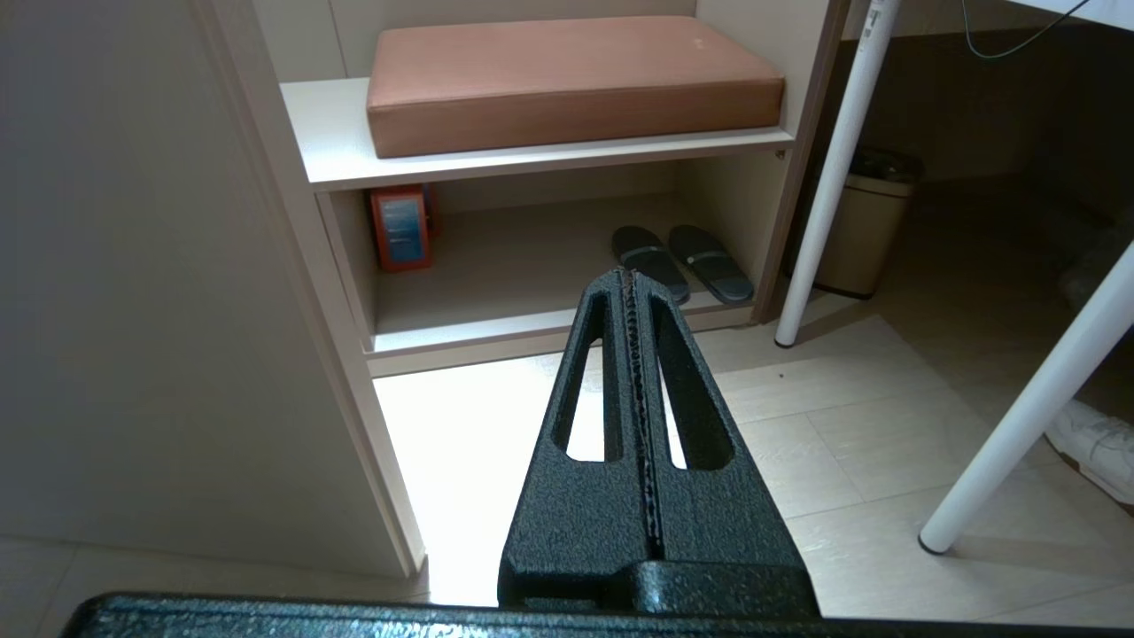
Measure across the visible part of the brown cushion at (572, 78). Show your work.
True size ≈ 69.6 cm
Edge pixels: (367, 94), (770, 64)
Size in pixels = √((770 - 367)² + (94 - 64)²) = 404 px
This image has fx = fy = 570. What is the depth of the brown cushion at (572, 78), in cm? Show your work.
Depth = focal length · true size / size in pixels = 570 · 69.6 / 404 = 98.2 cm
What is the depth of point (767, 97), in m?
0.999
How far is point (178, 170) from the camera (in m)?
0.432
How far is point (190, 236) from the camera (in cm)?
47.1
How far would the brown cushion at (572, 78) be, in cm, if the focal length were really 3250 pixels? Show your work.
Depth = focal length · true size / size in pixels = 3250 · 69.6 / 404 = 559.9 cm
